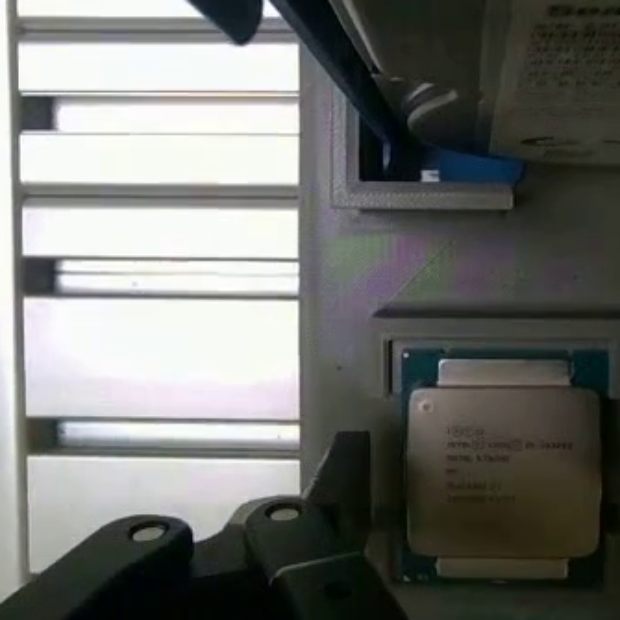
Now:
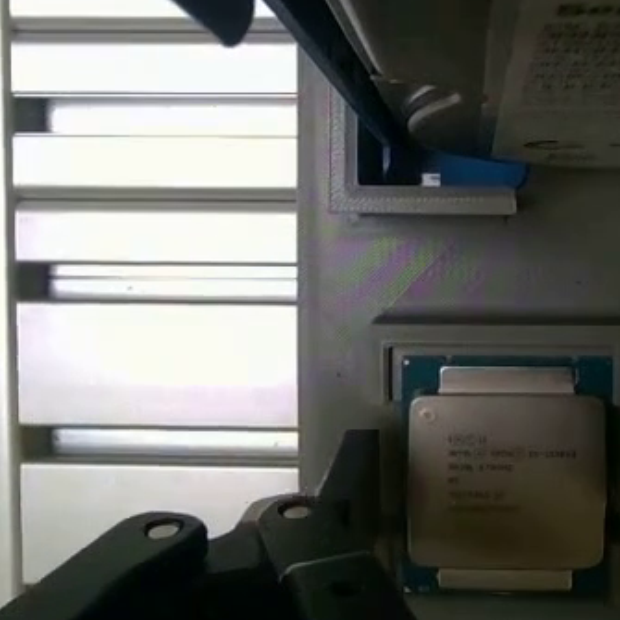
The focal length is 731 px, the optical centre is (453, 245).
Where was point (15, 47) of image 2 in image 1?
[23, 46]
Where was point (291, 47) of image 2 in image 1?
[294, 46]
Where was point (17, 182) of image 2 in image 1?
[24, 179]
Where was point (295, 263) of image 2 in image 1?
[296, 259]
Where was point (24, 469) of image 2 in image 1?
[31, 461]
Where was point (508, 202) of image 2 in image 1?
[505, 198]
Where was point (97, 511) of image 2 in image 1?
[102, 503]
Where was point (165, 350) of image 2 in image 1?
[169, 344]
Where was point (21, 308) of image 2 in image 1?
[27, 303]
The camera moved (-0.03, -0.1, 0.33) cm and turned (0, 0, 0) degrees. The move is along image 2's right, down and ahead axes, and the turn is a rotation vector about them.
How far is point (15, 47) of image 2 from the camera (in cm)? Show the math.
Same point in image 1: (23, 46)
Lens distortion: small
With the camera's turn undone = (23, 46) rotated by (0, 0, 0) degrees = (23, 46)
Shift in x = 23 - 15 = 8 px, too small to triangulate
Depth ≈ 17.3 cm
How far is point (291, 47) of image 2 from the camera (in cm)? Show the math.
Same point in image 1: (294, 46)
Lens distortion: small
With the camera's turn undone = (294, 46) rotated by (0, 0, 0) degrees = (294, 46)
Shift in x = 294 - 291 = 3 px, too small to triangulate
Depth ≈ 17.1 cm
